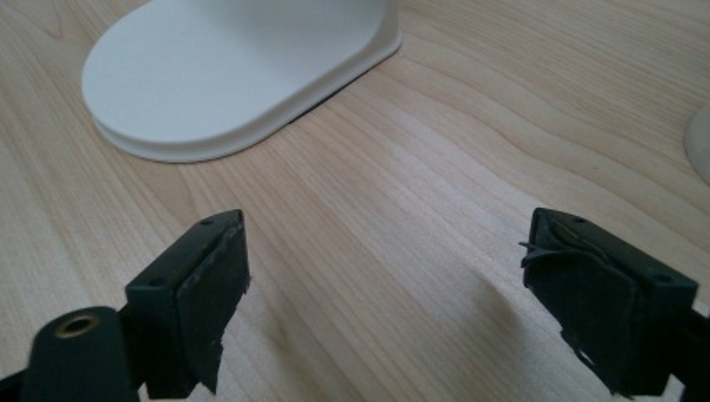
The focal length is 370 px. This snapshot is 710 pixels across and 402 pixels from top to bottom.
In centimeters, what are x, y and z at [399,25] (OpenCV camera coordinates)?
(2.2, -8.4, 17.4)

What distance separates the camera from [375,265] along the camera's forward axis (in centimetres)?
11.6

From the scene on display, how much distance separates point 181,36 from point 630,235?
0.192m

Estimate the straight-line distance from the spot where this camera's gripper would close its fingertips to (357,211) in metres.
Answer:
0.015

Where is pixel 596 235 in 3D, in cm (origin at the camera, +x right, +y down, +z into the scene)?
(4.9, 0.7, 7.3)

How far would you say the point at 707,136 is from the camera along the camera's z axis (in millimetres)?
130

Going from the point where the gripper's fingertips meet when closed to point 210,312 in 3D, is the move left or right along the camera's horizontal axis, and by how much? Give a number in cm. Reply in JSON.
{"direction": "left", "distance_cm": 3.7}

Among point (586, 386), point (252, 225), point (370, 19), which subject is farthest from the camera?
point (370, 19)

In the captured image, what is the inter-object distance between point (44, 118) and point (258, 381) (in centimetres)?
14.8

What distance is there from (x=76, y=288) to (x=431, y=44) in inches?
6.61

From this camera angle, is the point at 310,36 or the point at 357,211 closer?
the point at 357,211

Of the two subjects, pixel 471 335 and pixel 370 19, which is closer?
pixel 471 335

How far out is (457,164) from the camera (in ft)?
0.436

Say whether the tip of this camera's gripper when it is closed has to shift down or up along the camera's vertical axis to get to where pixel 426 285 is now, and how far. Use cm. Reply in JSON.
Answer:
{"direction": "down", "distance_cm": 1.9}

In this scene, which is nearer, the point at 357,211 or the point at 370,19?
the point at 357,211

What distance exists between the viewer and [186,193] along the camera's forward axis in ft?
0.435

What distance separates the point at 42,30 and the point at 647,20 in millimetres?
296

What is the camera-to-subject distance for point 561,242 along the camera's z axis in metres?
0.077

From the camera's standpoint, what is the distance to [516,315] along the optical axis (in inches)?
4.17

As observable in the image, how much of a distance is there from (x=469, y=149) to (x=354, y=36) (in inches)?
2.64

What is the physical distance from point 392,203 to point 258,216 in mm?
47

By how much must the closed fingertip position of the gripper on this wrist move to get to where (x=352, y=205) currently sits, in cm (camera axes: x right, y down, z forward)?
(-0.9, -0.5, 1.4)

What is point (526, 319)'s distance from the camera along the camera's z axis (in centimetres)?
10.5

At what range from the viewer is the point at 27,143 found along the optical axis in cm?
14.9

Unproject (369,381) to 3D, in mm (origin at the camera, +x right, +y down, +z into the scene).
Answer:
(4, 50, 100)

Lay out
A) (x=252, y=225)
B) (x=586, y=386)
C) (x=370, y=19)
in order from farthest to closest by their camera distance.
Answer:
(x=370, y=19), (x=252, y=225), (x=586, y=386)

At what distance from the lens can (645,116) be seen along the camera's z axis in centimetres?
14.0
